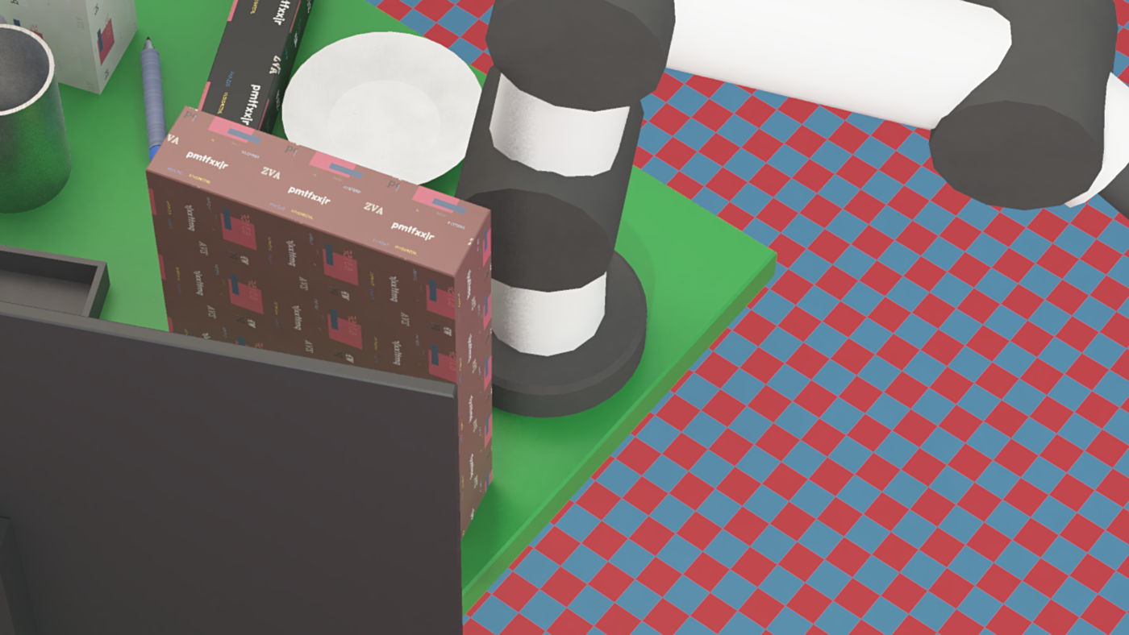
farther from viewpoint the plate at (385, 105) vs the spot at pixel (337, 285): the plate at (385, 105)
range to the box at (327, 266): 191 cm
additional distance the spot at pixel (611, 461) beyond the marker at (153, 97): 89 cm
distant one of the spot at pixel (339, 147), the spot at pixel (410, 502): the spot at pixel (339, 147)
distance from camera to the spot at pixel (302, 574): 177 cm
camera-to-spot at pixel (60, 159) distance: 224 cm
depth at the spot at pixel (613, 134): 198 cm
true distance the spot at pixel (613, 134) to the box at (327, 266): 20 cm
